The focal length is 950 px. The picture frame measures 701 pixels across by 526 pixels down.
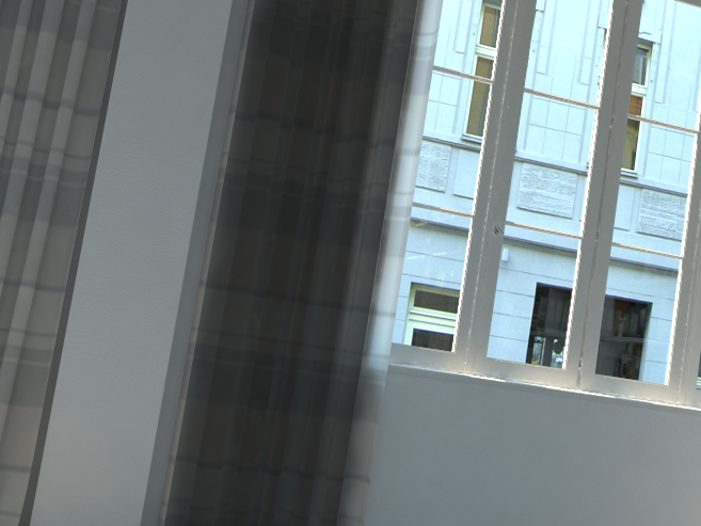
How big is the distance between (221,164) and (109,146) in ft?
1.36

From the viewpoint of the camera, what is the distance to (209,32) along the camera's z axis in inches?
142

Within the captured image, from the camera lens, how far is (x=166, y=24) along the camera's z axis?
357 cm

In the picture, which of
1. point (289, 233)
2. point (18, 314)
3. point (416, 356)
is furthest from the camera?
point (416, 356)

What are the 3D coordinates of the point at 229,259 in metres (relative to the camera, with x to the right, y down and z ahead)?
(-0.47, -0.01, 3.69)

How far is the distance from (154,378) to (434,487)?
1237mm

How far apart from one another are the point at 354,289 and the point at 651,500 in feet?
5.44

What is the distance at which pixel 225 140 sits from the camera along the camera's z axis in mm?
3640

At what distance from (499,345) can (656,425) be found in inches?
31.7

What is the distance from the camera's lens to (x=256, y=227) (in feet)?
11.9

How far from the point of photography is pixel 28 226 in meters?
3.49

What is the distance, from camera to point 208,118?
3598 mm

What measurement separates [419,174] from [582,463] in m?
1.44

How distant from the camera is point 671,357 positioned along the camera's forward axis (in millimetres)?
4316

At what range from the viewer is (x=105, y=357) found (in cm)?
347

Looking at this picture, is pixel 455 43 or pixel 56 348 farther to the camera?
pixel 455 43

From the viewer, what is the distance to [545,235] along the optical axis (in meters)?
4.18

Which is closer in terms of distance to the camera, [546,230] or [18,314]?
[18,314]

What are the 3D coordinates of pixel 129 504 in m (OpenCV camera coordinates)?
(-0.80, 0.87, 3.47)

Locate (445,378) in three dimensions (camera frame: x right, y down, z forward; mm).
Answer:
(395, 478, 3918)

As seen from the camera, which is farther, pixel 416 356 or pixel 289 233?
pixel 416 356

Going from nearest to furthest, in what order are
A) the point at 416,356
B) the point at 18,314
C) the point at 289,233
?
the point at 18,314
the point at 289,233
the point at 416,356

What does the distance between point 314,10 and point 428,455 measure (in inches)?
72.9
